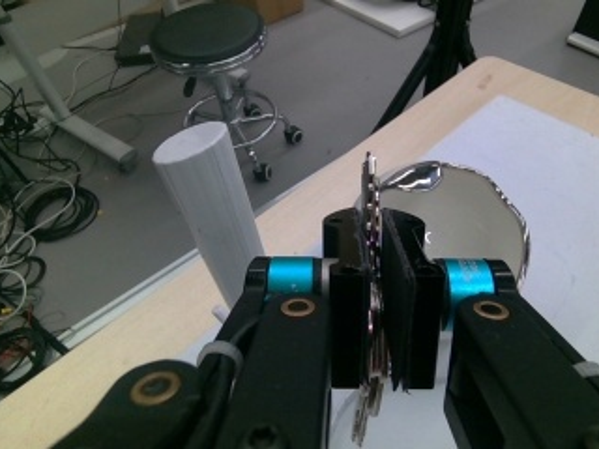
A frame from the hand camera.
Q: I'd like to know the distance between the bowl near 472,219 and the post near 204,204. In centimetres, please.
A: About 26.0 cm.
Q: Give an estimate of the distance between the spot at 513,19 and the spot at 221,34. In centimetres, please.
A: About 159.4 cm.
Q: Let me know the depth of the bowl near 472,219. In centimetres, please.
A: About 31.3 cm.
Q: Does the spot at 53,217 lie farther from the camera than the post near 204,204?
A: Yes.
